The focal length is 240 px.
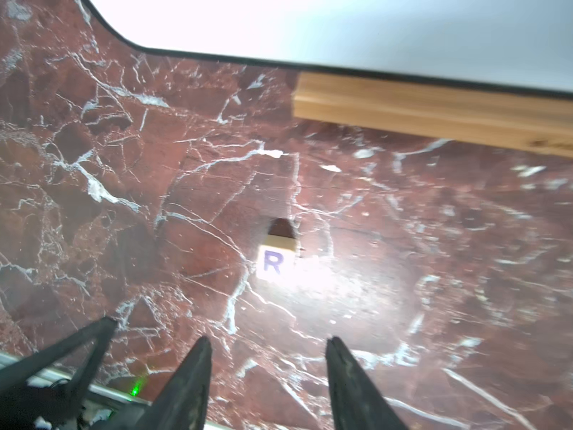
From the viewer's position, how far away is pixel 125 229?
0.25 meters

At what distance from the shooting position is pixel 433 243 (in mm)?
212

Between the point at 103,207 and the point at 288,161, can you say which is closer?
the point at 288,161

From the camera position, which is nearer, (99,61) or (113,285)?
(99,61)

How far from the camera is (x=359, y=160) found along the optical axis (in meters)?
0.21

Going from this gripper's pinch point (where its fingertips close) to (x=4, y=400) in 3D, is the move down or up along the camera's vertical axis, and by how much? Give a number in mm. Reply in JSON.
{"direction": "down", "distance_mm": 59}

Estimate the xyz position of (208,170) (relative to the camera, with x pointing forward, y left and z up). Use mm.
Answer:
(226, 75, 40)

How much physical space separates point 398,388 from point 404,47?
267 mm

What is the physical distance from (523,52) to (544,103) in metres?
0.04

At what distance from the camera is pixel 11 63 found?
0.760 feet

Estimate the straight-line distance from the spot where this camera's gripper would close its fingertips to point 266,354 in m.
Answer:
0.19

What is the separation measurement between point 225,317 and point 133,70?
247mm

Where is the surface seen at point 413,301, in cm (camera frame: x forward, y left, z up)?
(22.5, -11.1, -7.1)

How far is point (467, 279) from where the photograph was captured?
21.5 centimetres

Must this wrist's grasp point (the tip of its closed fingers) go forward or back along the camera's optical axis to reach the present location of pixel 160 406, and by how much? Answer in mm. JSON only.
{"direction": "back", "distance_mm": 34}

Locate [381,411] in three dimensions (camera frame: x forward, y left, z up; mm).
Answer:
(64, -24, -46)

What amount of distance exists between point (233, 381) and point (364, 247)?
204mm

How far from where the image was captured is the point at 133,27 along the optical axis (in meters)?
0.14

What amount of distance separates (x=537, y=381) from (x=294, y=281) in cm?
21.6

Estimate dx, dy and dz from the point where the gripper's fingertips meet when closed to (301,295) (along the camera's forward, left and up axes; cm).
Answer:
(14.4, -2.0, -2.4)

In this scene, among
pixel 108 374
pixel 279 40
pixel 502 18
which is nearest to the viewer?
pixel 502 18

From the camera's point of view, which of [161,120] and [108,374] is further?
[108,374]

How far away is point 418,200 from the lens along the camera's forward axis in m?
0.21

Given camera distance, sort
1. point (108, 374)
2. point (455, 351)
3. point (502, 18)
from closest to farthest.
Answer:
point (502, 18) → point (455, 351) → point (108, 374)

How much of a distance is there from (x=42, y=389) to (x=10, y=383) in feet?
0.08

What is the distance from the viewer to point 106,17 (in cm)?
14.1

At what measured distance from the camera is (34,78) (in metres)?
0.23
